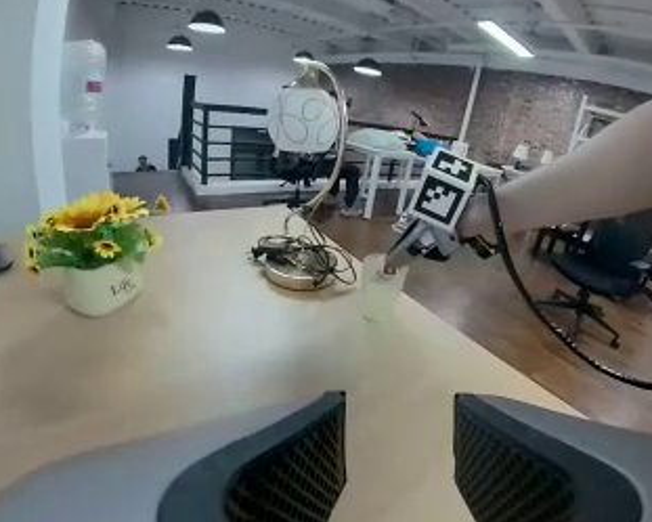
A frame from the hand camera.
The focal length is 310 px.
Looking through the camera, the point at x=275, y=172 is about 113.6 in away.
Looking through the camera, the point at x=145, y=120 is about 191.8 in away.
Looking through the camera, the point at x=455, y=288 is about 89.4 in away.
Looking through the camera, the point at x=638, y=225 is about 54.6 in away.
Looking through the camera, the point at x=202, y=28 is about 144.8 in away.
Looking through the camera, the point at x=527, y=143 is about 158.0 in away.
